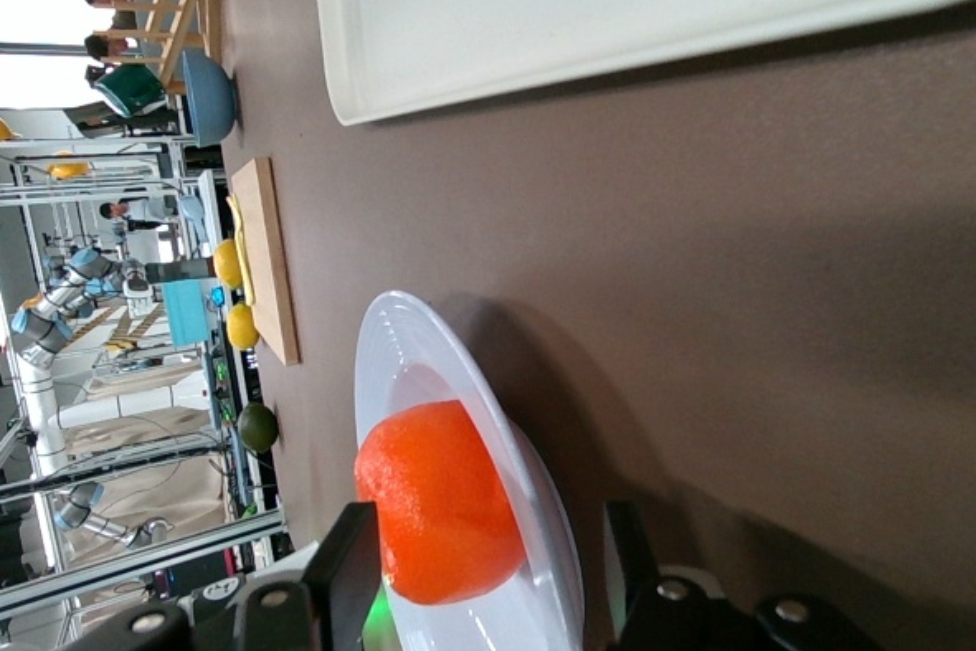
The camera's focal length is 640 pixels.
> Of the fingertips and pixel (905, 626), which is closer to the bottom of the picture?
Pixel (905, 626) is nearer the bottom of the picture than the fingertips.
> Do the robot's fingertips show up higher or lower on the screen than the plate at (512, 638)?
In the 2D image, the robot's fingertips appear higher than the plate at (512, 638).
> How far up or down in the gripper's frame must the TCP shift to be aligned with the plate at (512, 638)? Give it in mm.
The up/down offset of the plate at (512, 638) from the tool axis, in the gripper frame, is 94 millimeters down.
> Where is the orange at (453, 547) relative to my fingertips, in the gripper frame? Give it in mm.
Move 15 millimeters left, 29 millimeters down and 44 millimeters forward.
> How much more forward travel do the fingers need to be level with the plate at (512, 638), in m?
Around 0.090 meters forward.
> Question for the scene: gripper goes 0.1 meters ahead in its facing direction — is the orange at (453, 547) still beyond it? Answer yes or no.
no
